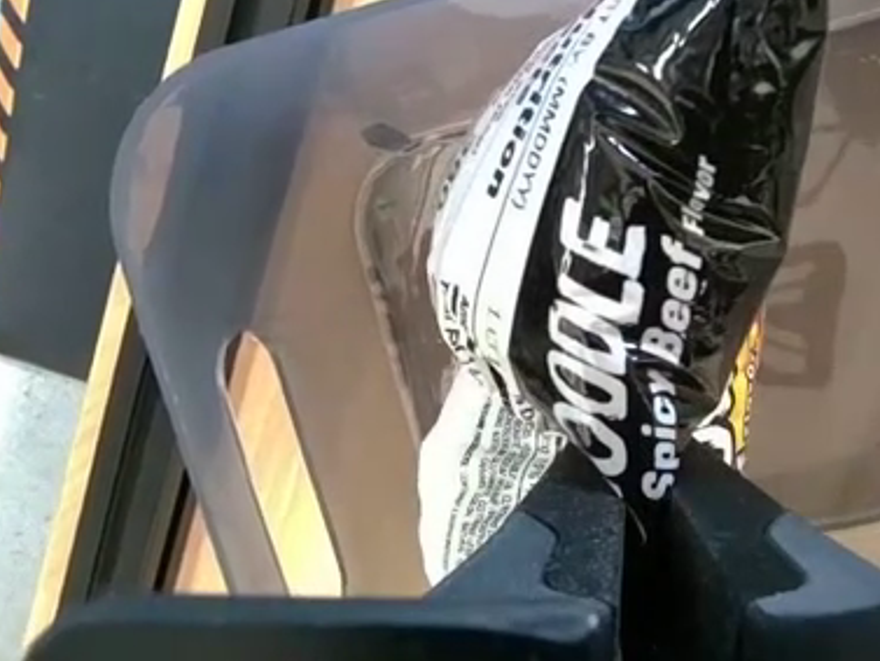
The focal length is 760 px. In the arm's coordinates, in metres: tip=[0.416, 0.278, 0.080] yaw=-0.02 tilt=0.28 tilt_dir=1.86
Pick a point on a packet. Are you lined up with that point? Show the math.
Packet: pixel (615, 218)
Where the gripper would land: (621, 358)
Gap right in the image ≈ -0.001 m
Gap up in the image ≈ 0.031 m
Image right, in the arm's axes = (cos(yaw), sin(yaw)) = (cos(-0.02), sin(-0.02)) = (1.000, -0.020)
Image up, in the arm's axes = (-sin(yaw), cos(yaw)) = (0.020, 1.000)
Move = gap right · image right + gap up · image up = -0.001 · (1.000, -0.020) + 0.031 · (0.020, 1.000) = (0.000, 0.031) m
New position = tip + move = (0.416, 0.278) + (0.000, 0.031) = (0.416, 0.309) m
Length of the move = √(0.000² + 0.031²) = 0.031 m
Lined up (within 0.02 m)? 0.031 ≥ 0.02, so no
